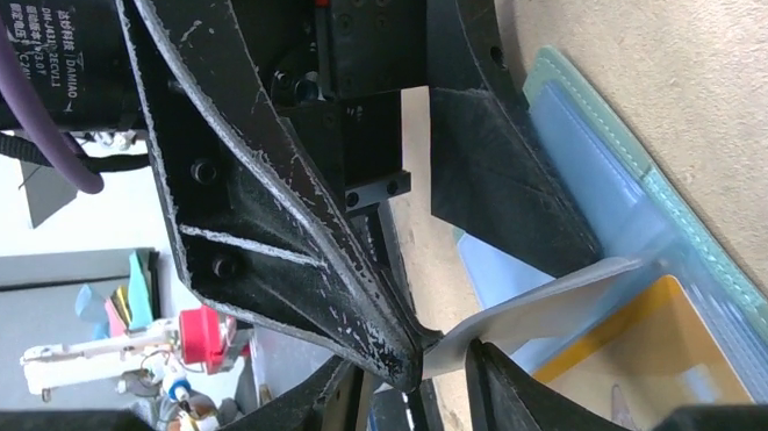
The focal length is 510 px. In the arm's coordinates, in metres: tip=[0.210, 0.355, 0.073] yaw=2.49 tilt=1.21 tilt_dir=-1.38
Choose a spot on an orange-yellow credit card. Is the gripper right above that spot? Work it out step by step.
Orange-yellow credit card: at (644, 367)
Where the gripper would land: (559, 337)
Error right in the picture ≈ 0.027 m
Error up in the picture ≈ -0.004 m
Picture right, in the arm's axes = (cos(yaw), sin(yaw)) = (cos(2.49), sin(2.49)) = (-0.795, 0.606)
Picture up, in the arm's axes = (-sin(yaw), cos(yaw)) = (-0.606, -0.795)
Move = error right · picture right + error up · picture up = 0.027 · (-0.795, 0.606) + (-0.004) · (-0.606, -0.795) = (-0.019, 0.020) m
Target = tip + move = (0.210, 0.355) + (-0.019, 0.020) = (0.191, 0.375) m
Distance to move = √((-0.019)² + 0.020²) = 0.028 m
Lined up (within 0.02 m)? 0.028 ≥ 0.02, so no
